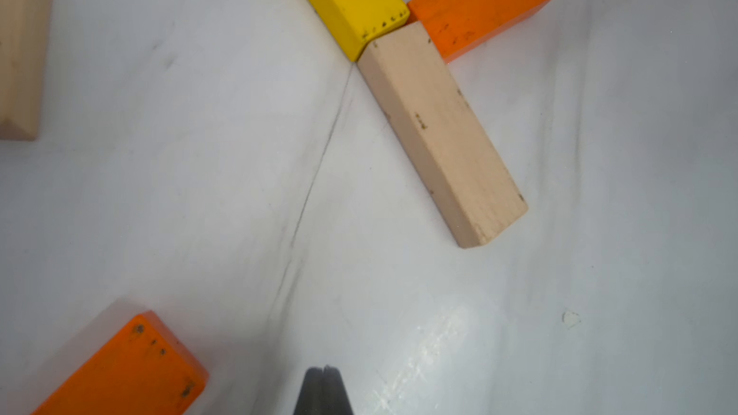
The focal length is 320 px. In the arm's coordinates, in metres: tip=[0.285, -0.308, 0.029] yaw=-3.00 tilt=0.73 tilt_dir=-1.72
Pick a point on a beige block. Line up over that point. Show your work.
Beige block: at (442, 136)
Going straight down, the gripper lands at: (309, 372)
Gap right in the image ≈ 0.050 m
Gap up in the image ≈ 0.083 m
Image right, in the arm's axes = (cos(yaw), sin(yaw)) = (cos(-3.00), sin(-3.00)) = (-0.990, -0.141)
Image up, in the arm's axes = (-sin(yaw), cos(yaw)) = (0.141, -0.990)
Move = gap right × image right + gap up × image up = 0.050 × (-0.990, -0.141) + 0.083 × (0.141, -0.990) = (-0.038, -0.089) m
Goal = tip + move = (0.285, -0.308) + (-0.038, -0.089) = (0.247, -0.397) m
Length of the move = √((-0.038)² + (-0.089)²) = 0.097 m
Lined up before moving (within 0.02 m)? 0.097 ≥ 0.02, so no
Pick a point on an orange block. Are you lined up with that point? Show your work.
Orange block: at (474, 6)
Going straight down, the gripper lands at: (309, 372)
Gap right in the image ≈ 0.072 m
Gap up in the image ≈ 0.145 m
Image right, in the arm's axes = (cos(yaw), sin(yaw)) = (cos(-3.00), sin(-3.00)) = (-0.990, -0.141)
Image up, in the arm's axes = (-sin(yaw), cos(yaw)) = (0.141, -0.990)
Move = gap right × image right + gap up × image up = 0.072 × (-0.990, -0.141) + 0.145 × (0.141, -0.990) = (-0.051, -0.154) m
Goal = tip + move = (0.285, -0.308) + (-0.051, -0.154) = (0.234, -0.462) m
Length of the move = √((-0.051)² + (-0.154)²) = 0.162 m
Lined up (within 0.02 m)? 0.162 ≥ 0.02, so no
